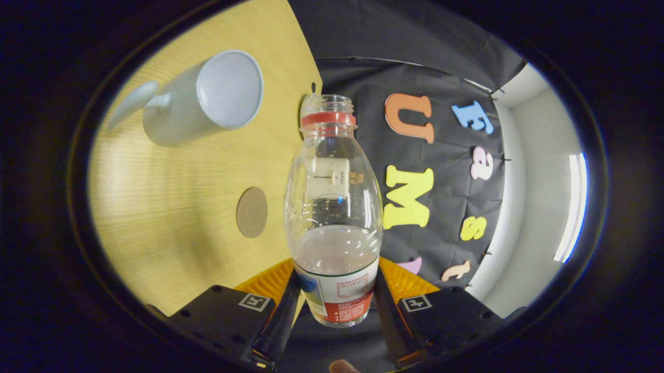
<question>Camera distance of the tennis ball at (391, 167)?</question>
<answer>I can't tell, because I don't see any tennis ball.</answer>
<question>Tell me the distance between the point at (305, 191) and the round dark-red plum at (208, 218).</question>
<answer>The camera can't see the round dark-red plum from here.</answer>
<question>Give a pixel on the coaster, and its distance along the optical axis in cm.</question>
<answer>(252, 213), 27.7 centimetres</answer>
